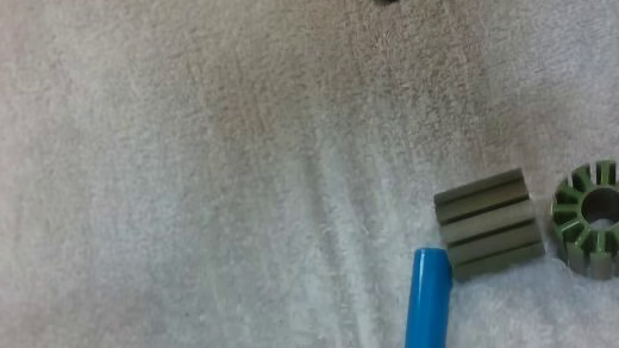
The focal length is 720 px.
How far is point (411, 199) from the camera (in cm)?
36.0
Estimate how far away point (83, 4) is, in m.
0.46
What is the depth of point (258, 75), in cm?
40.6
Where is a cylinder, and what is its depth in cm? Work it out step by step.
Location: (430, 279)
Endpoints: (407, 317), (446, 321)
Size in the image = √((446 − 407)² + (321 − 317)²) = 39 px
Actual size ≈ 1.8 cm
Depth = focal length × actual size / size in the image = 720 × 1.8 / 39 = 33.2 cm
